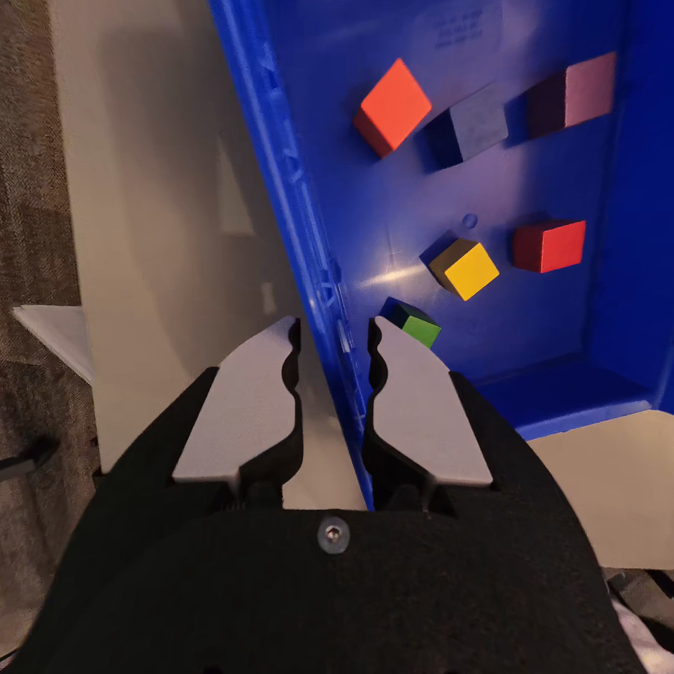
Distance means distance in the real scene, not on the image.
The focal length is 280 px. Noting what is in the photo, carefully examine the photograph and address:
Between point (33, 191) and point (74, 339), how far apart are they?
0.69 metres

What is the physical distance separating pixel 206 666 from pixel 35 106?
1126 mm

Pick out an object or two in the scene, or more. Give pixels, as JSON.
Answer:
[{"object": "blue bin", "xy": [291, 182]}]

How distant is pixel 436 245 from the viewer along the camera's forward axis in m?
0.18

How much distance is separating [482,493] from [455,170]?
0.18m

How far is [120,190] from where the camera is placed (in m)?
0.16

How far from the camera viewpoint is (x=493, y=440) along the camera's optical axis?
0.07m

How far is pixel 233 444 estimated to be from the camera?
0.07 meters

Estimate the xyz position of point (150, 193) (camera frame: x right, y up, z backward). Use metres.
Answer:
(-0.106, 0.081, -0.161)

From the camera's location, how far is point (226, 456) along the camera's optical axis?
2.59 inches

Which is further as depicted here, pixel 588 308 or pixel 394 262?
pixel 588 308

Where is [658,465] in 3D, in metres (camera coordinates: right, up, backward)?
(0.339, -0.136, -0.299)

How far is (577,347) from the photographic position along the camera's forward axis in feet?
0.74

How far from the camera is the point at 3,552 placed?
49.63 inches

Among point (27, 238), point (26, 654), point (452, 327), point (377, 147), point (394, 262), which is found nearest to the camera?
point (26, 654)

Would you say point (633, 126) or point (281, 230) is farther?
point (633, 126)

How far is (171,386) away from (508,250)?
257 millimetres

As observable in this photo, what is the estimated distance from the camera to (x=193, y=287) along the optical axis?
184 millimetres
